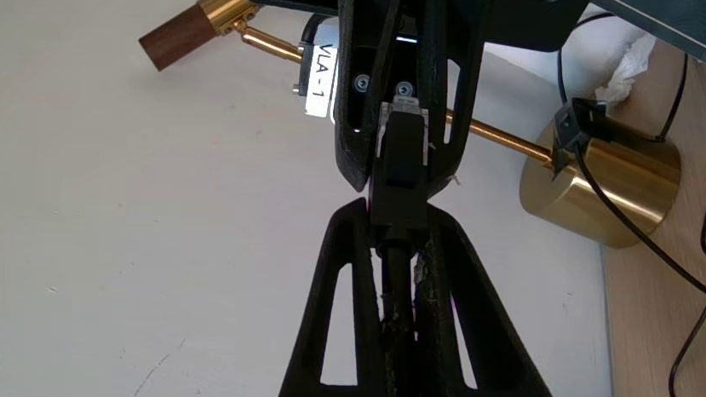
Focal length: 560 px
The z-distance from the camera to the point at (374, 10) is 151 mm.
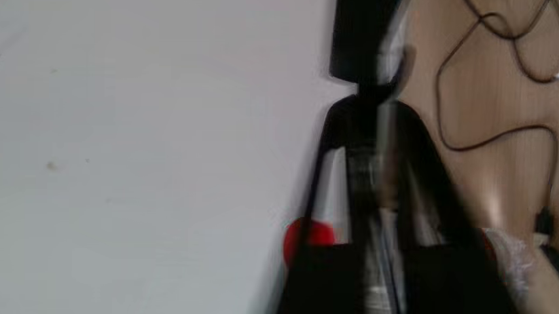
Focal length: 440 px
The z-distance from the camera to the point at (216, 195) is 445 mm.
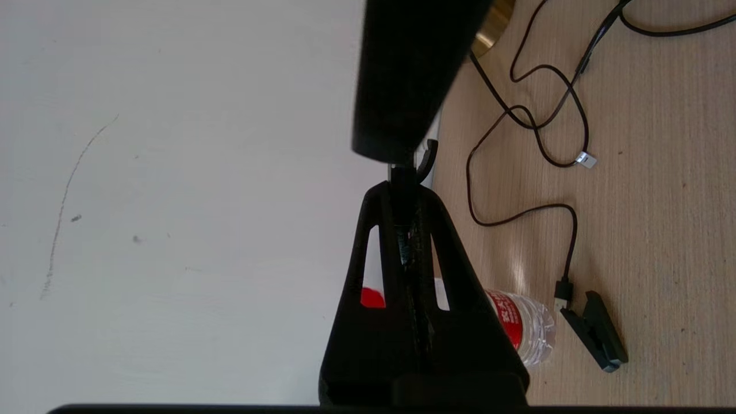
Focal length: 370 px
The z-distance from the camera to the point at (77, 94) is 336 mm.
